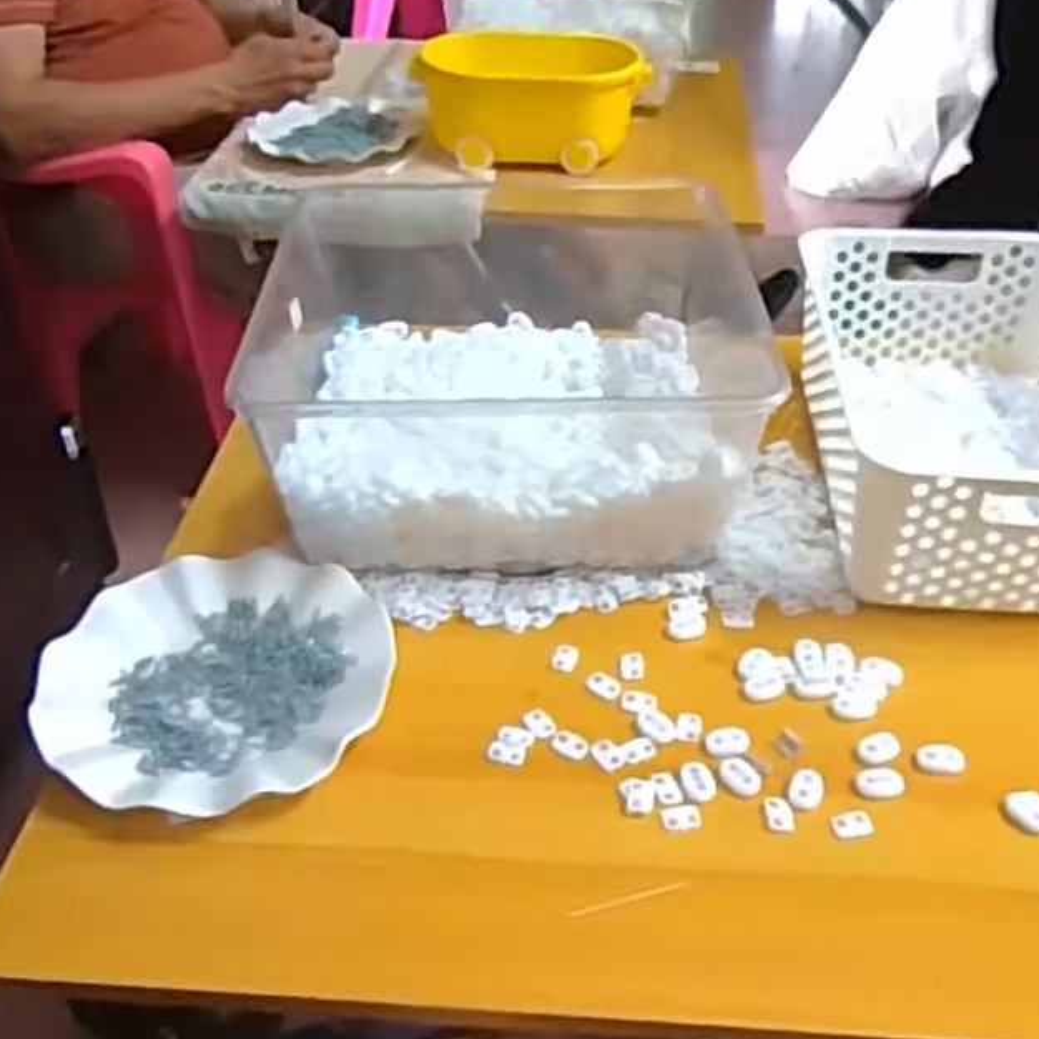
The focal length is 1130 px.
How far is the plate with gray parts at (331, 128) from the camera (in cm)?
128.9
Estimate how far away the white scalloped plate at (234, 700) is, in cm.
61.5
